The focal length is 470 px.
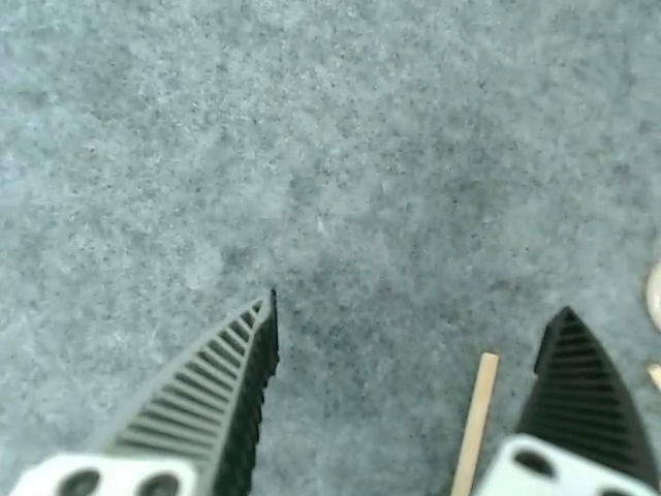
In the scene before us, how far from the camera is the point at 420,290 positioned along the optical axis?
15.7 cm

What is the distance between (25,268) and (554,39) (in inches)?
7.48

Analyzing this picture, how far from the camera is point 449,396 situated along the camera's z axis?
0.518ft

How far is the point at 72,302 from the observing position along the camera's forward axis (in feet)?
0.466

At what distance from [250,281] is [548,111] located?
12.0cm

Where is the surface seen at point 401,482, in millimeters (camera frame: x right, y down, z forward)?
(24, 76, 155)

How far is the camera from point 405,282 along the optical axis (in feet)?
0.513

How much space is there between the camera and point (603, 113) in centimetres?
16.8

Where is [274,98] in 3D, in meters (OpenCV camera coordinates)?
(-0.018, -0.049, 0.151)

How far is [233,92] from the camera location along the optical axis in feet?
0.488

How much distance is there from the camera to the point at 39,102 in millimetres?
141

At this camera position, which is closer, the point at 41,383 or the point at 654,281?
the point at 41,383

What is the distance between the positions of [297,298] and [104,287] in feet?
0.194

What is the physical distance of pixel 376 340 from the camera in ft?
0.508

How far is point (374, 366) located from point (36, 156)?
123mm

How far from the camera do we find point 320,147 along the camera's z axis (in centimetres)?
15.3

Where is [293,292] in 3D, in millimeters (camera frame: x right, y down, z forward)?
(-11, 13, 151)

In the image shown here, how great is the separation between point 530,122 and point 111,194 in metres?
0.141

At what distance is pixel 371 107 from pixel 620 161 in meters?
0.093
